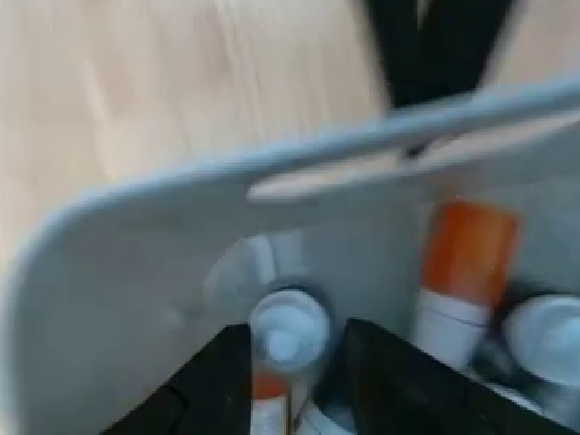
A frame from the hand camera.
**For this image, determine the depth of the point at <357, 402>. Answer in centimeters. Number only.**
9.6

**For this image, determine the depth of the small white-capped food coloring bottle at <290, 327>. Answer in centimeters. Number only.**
12.2

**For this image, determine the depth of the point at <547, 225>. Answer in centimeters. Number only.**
13.2

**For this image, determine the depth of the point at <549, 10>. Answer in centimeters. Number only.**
13.7

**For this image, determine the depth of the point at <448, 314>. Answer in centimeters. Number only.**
11.8

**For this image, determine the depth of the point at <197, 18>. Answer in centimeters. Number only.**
14.8

